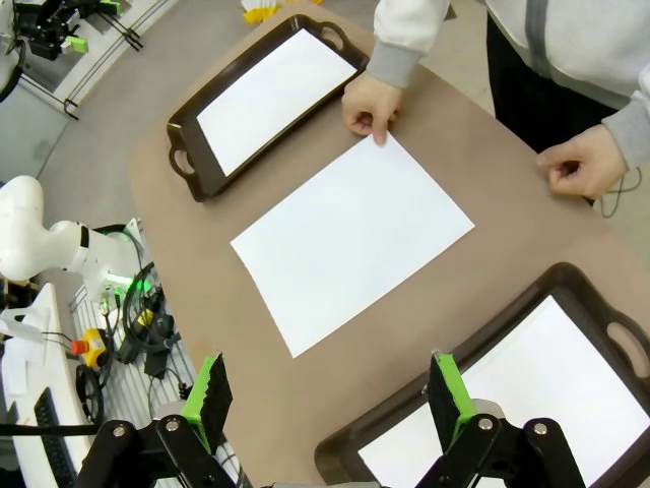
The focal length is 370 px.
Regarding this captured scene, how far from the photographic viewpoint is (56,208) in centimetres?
278.9

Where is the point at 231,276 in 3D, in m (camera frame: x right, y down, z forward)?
(-0.154, 0.034, 0.565)

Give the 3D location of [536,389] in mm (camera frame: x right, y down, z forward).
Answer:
(237, 153, 350)

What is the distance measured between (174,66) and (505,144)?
296.6 centimetres

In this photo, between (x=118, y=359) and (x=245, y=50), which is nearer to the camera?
(x=245, y=50)

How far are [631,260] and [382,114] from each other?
389 millimetres

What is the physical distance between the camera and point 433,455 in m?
0.37

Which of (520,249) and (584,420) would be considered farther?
(520,249)

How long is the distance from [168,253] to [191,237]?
6.2 cm

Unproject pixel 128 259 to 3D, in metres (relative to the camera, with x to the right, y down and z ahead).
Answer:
(-0.504, 0.013, 0.830)

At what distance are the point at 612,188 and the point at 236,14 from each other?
9.384 ft

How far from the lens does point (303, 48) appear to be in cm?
65.1

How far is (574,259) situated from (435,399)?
36.9cm

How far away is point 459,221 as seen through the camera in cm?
44.7

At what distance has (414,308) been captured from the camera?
0.44 metres

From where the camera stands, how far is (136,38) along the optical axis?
3.08m

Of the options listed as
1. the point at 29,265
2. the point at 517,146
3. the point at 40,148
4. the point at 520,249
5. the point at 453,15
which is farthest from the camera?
the point at 40,148

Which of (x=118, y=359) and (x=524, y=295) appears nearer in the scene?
(x=524, y=295)

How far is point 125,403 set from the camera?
76.9 cm

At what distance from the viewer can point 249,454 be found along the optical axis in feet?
1.53

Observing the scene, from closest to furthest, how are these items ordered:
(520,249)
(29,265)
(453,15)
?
(520,249)
(29,265)
(453,15)

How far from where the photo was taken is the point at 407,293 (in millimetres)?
449

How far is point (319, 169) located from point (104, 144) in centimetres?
299.4
